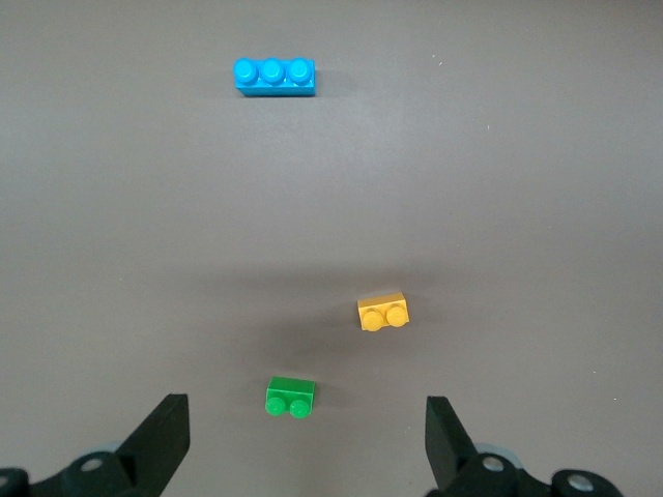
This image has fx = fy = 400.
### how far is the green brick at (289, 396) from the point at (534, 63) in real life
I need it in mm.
536 mm

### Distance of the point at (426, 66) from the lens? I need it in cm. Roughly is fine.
51 cm

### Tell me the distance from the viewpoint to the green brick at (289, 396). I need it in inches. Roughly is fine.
21 in

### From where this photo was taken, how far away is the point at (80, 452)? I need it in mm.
593 mm

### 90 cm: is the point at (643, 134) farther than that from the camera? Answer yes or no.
no

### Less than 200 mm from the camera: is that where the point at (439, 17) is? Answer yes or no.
no

